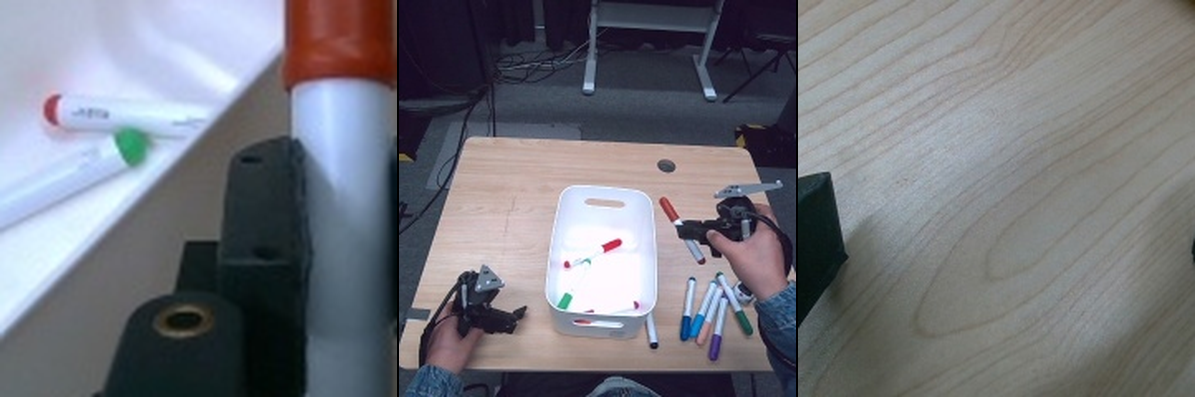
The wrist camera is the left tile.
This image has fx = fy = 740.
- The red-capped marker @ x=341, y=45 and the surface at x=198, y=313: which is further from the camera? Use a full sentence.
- Of the two, the red-capped marker @ x=341, y=45 and the surface at x=198, y=313, the farther is the red-capped marker @ x=341, y=45.
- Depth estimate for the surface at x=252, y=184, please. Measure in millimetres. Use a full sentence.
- Looking through the camera, the surface at x=252, y=184 is about 91 millimetres away.
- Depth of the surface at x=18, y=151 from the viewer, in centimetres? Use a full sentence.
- The distance between the lens and the surface at x=18, y=151 is 33.7 centimetres.
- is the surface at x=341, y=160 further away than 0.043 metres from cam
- yes
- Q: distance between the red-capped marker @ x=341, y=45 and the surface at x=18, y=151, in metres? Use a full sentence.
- From the red-capped marker @ x=341, y=45 to the surface at x=18, y=151 it is 0.261 metres.
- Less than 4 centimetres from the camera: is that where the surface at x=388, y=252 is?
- no
